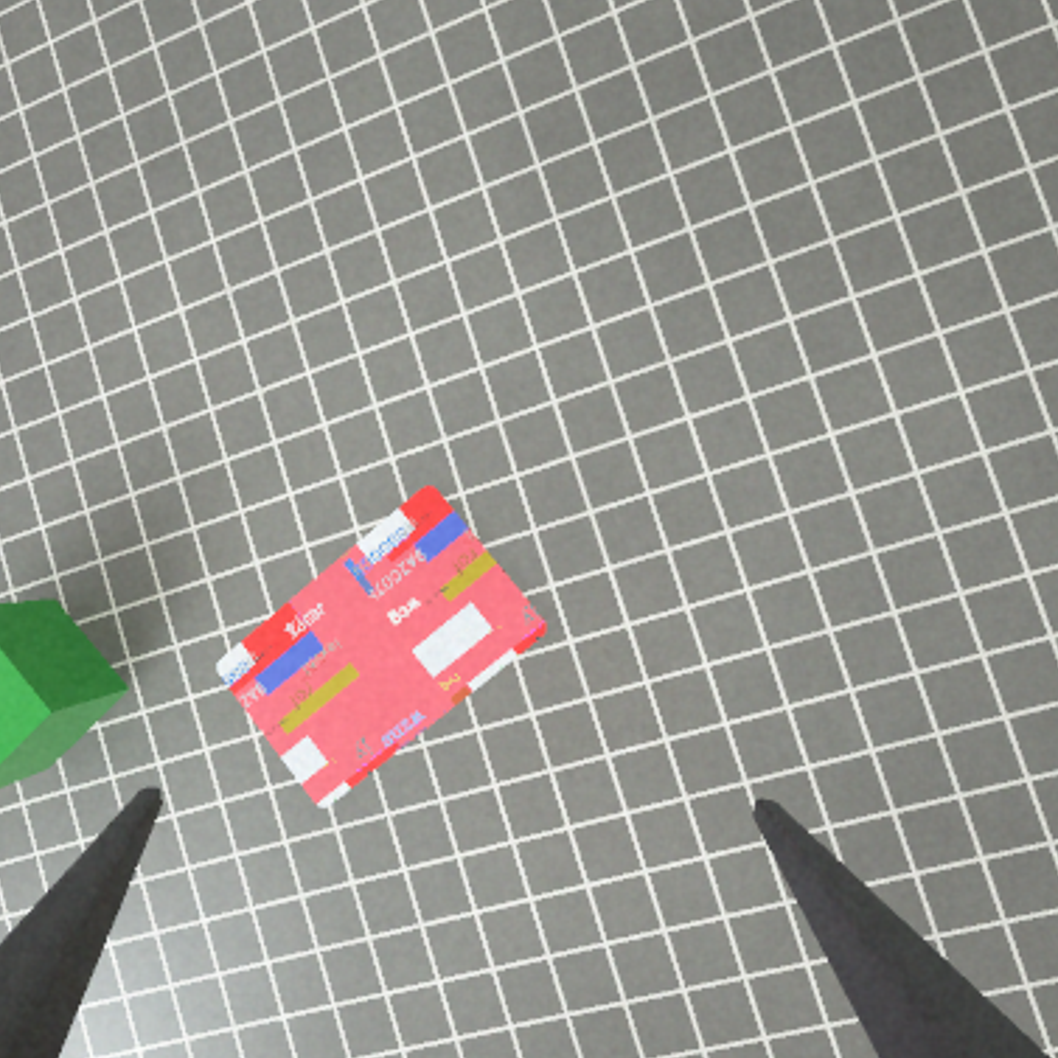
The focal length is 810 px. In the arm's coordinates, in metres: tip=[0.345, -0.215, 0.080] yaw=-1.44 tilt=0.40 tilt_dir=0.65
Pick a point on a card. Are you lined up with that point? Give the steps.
Card: pixel (380, 646)
Where the gripper would land: (504, 708)
Gap right in the picture ≈ -0.036 m
Gap up in the picture ≈ 0.016 m
Picture right, in the arm's axes = (cos(yaw), sin(yaw)) = (cos(-1.44), sin(-1.44)) = (0.130, -0.991)
Picture up, in the arm's axes = (-sin(yaw), cos(yaw)) = (0.991, 0.130)
Move = gap right × picture right + gap up × picture up = -0.036 × (0.130, -0.991) + 0.016 × (0.991, 0.130) = (0.011, 0.038) m
Target = tip + move = (0.345, -0.215) + (0.011, 0.038) = (0.356, -0.177) m
Distance to move = √(0.011² + 0.038²) = 0.040 m
Lined up (within 0.02 m)? 0.040 ≥ 0.02, so no
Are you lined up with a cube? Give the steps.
Cube: pixel (1, 694)
Where the gripper would land: (504, 708)
Gap right in the picture ≈ -0.131 m
Gap up in the picture ≈ 0.003 m
Picture right, in the arm's axes = (cos(yaw), sin(yaw)) = (cos(-1.44), sin(-1.44)) = (0.130, -0.991)
Picture up, in the arm's axes = (-sin(yaw), cos(yaw)) = (0.991, 0.130)
Move = gap right × picture right + gap up × picture up = -0.131 × (0.130, -0.991) + 0.003 × (0.991, 0.130) = (-0.014, 0.130) m
Target = tip + move = (0.345, -0.215) + (-0.014, 0.130) = (0.331, -0.085) m
Distance to move = √((-0.014)² + 0.130²) = 0.131 m
Lined up (within 0.02 m)? 0.131 ≥ 0.02, so no
